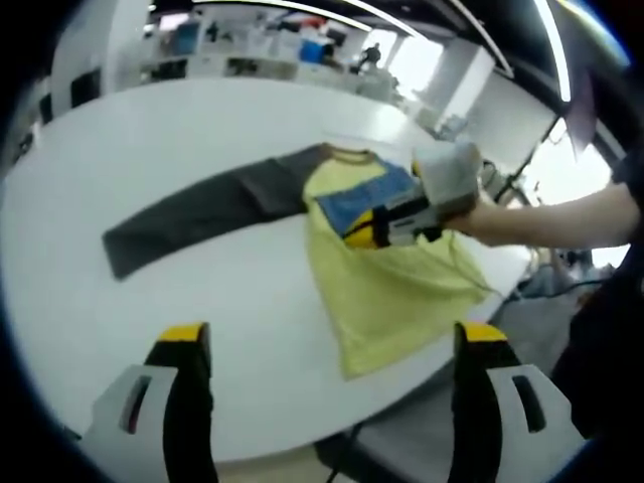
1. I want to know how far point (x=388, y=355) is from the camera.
roughly 9 in
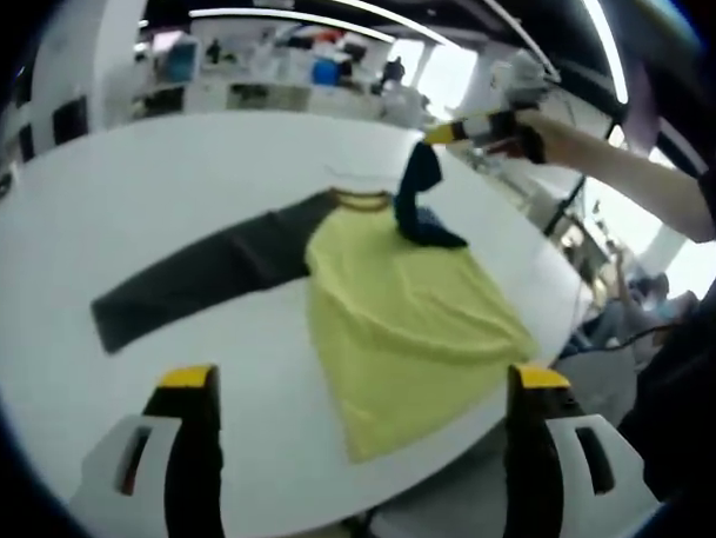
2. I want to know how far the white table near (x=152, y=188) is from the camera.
roughly 14 in
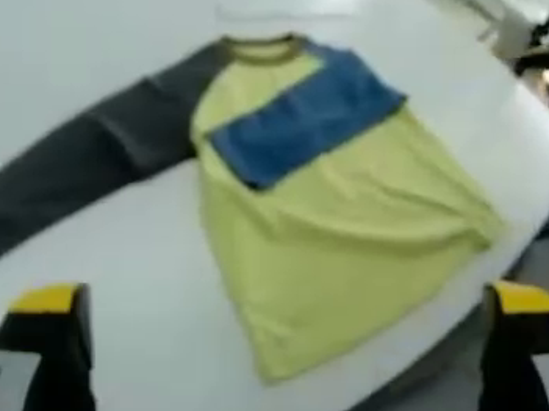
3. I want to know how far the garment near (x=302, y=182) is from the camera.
roughly 14 in
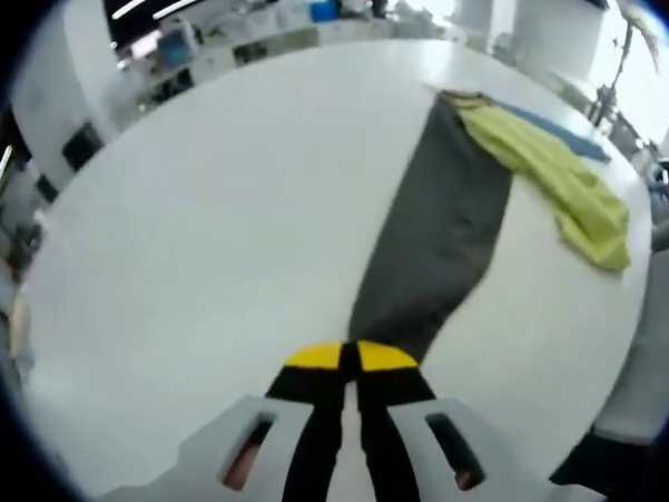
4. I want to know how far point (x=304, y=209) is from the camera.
roughly 9 in
